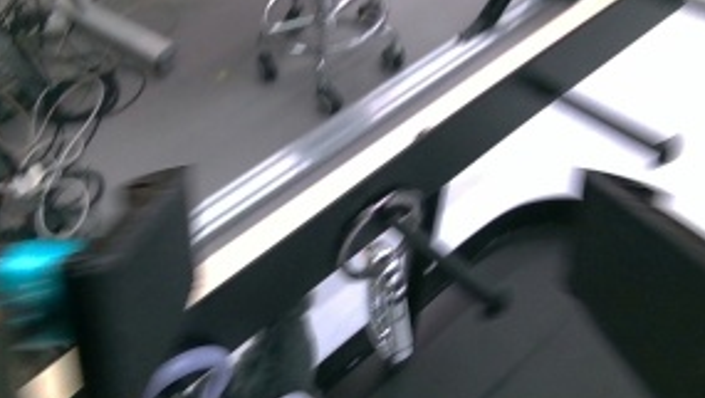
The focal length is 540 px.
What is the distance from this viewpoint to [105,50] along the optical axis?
1509 millimetres

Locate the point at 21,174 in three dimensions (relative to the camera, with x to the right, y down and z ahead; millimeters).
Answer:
(-786, -58, 1232)

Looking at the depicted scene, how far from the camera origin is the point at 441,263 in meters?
0.132

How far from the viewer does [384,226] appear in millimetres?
151

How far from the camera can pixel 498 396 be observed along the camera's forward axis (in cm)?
29.0

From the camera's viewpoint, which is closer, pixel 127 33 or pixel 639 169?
pixel 639 169

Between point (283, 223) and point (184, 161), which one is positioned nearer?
point (283, 223)

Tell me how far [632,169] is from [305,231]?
1.030 feet

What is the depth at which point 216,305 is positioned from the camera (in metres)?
0.121

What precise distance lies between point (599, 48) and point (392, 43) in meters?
1.223

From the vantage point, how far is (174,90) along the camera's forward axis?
1.405 m

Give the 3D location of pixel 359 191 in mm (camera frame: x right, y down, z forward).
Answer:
(2, -2, 135)

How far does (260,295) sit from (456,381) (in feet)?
0.647

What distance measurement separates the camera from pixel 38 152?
128.6cm

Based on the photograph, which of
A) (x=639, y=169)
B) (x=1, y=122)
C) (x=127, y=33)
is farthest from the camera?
(x=127, y=33)

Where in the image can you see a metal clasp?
(387,265)

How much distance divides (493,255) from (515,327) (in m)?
0.044

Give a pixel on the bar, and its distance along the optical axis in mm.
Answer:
(498,114), 159 mm

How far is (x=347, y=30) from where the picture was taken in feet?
4.571
